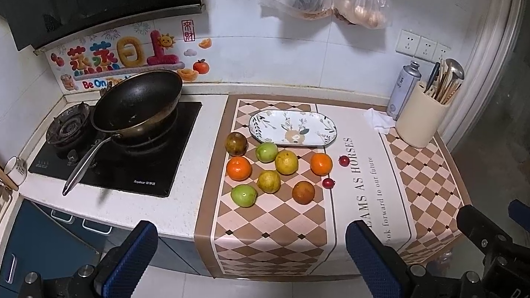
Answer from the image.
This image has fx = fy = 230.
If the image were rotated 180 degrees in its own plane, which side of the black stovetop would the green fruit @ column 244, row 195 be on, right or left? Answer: left
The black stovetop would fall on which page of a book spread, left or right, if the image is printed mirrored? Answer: right
